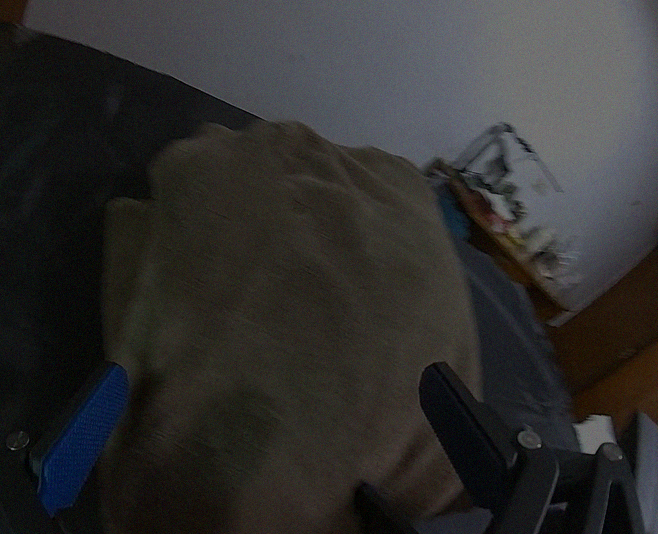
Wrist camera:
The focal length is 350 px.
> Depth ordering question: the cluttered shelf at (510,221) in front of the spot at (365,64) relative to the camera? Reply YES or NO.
NO.
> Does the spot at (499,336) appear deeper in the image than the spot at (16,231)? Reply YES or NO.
YES.
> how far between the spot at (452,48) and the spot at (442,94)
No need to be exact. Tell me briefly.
Somewhere around 24 centimetres.
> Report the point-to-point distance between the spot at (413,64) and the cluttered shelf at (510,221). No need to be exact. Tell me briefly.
Approximately 92 centimetres.
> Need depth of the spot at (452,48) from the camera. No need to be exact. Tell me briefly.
I'd estimate 123 centimetres.
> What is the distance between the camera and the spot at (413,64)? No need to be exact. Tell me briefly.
It's roughly 129 centimetres from the lens.
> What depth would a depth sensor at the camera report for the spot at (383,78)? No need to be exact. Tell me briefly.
That's 134 centimetres.
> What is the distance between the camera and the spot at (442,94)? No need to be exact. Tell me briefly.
Estimated at 141 centimetres.
